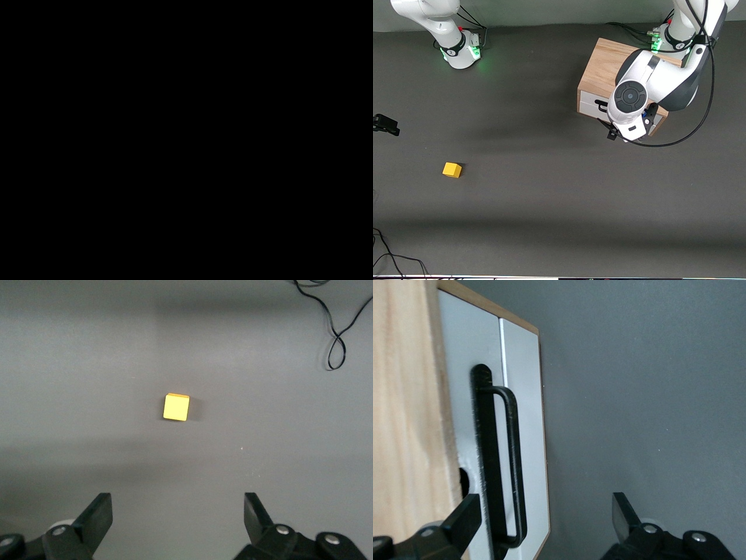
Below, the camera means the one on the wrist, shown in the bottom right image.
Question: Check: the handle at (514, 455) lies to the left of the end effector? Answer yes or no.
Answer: yes

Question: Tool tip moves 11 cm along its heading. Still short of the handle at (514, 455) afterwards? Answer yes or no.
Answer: no

